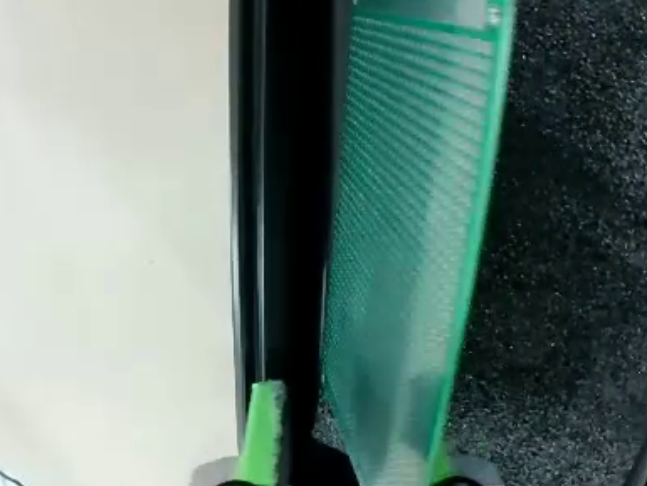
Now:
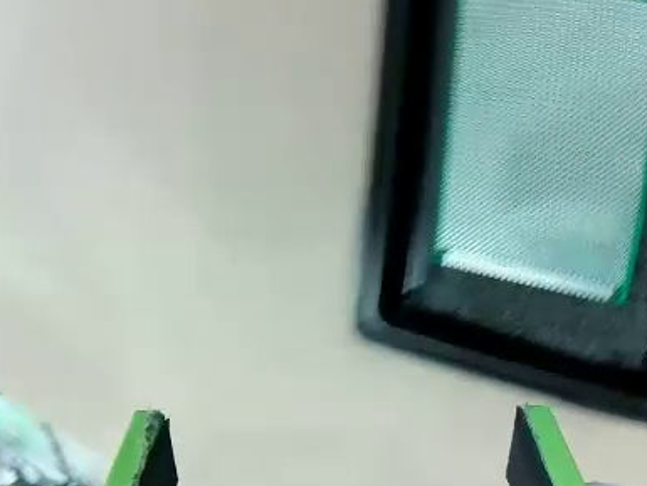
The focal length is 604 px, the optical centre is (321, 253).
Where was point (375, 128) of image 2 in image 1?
[244, 245]
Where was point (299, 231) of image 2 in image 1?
[200, 332]
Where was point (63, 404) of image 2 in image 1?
[21, 457]
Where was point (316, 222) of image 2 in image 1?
[216, 326]
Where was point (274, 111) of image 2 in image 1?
[155, 187]
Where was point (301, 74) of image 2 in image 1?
[177, 143]
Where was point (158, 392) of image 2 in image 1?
[97, 467]
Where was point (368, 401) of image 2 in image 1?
out of view
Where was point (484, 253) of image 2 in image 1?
hidden
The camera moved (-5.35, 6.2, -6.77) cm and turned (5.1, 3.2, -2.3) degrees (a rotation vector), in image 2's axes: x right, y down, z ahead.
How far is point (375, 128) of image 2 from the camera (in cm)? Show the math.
Match in image 1: (244, 245)
Lens distortion: small
With the camera's turn undone = (244, 245) rotated by (-5.1, -3.2, 2.3) degrees = (208, 295)
Disparity in x = 208 - 375 = -167 px
Pixels from centre = 208 - 321 = -113 px
Depth = (focal length × move right - pixels from centre × move ahead) / disparity = (604 × (-5.35) - (-113) × (-6.77)) / (-167) = (-3231.4 - 765.01) / (-167) = -3996.41 / (-167) = 23.9 cm
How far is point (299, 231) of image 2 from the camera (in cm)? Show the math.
Match in image 1: (200, 332)
Lens distortion: small
With the camera's turn undone = (200, 332) rotated by (-5.1, -3.2, 2.3) degrees = (158, 383)
Disparity in y = 383 - 231 = 152 px
Pixels from centre = 383 - 253 = 130 px
Depth = (focal length × move down - pixels from centre × move ahead) / disparity = (604 × 6.2 - 130 × (-6.77)) / 152 = (3744.8 - (-880.1)) / 152 = 4624.9 / 152 = 30.4 cm
